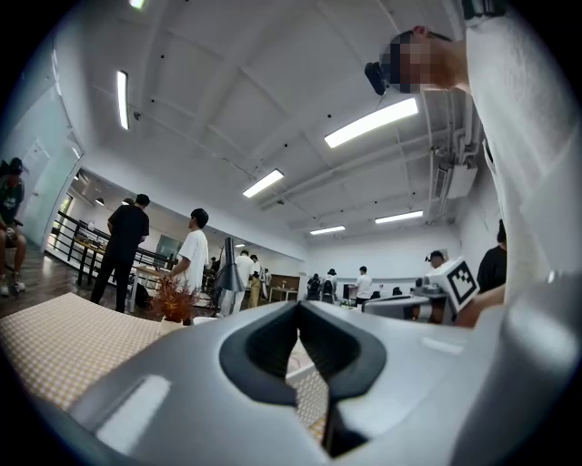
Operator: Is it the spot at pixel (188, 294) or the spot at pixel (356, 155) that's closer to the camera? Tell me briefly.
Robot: The spot at pixel (188, 294), it seems.
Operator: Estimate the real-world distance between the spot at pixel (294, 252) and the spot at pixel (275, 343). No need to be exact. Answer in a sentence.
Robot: The distance is about 5.3 m.
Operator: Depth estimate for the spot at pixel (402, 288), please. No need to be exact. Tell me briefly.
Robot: Roughly 3.4 m.
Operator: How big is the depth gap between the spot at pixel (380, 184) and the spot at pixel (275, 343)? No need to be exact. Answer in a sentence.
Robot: That's about 2.8 m.
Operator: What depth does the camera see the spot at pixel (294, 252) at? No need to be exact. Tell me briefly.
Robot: Approximately 5.3 m.
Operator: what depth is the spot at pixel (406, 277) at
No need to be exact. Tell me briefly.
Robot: Around 3.4 m.
